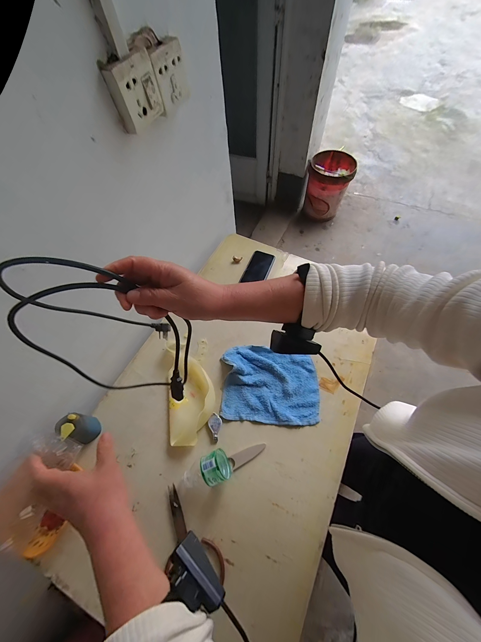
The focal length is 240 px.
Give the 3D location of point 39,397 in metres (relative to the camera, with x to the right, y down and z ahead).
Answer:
(-0.449, 0.172, 0.534)

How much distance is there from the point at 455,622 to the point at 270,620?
47.5 centimetres

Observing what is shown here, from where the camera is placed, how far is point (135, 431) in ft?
1.92

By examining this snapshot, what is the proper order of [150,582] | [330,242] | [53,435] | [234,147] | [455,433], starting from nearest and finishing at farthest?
[455,433] < [150,582] < [53,435] < [234,147] < [330,242]

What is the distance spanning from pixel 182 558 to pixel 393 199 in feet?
7.45

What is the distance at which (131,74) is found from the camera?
15.17 inches

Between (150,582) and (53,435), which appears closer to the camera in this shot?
(150,582)

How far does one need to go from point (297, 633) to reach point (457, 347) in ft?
1.92

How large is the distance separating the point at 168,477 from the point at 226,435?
155mm

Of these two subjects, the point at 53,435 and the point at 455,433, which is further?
the point at 53,435

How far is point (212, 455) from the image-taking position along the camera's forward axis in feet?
1.68

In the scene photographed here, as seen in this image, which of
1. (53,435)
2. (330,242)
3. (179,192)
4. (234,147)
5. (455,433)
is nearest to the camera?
(455,433)

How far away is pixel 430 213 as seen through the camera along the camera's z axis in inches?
66.59

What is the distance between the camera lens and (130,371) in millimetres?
663

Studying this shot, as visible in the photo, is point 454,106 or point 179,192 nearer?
point 179,192

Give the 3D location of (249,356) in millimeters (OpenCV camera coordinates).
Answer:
(26, 101, 671)

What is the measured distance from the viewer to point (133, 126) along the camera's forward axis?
1.406 feet

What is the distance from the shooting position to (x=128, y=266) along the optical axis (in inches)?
10.58

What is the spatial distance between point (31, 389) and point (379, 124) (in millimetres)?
2770

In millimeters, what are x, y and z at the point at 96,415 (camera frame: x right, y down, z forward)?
(-363, 237, 599)

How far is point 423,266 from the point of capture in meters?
1.72

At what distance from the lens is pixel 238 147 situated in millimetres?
1576

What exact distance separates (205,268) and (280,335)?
0.57 m
